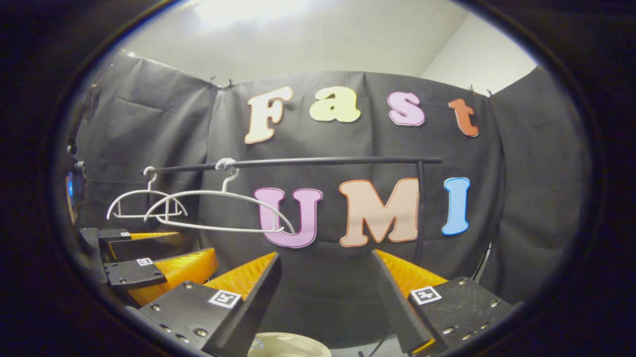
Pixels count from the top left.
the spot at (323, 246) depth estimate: 69.1cm
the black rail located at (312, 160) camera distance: 38.0cm
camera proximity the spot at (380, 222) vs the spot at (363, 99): The spot at (380, 222)
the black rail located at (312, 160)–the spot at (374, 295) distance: 76.9cm
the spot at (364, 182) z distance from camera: 65.5cm
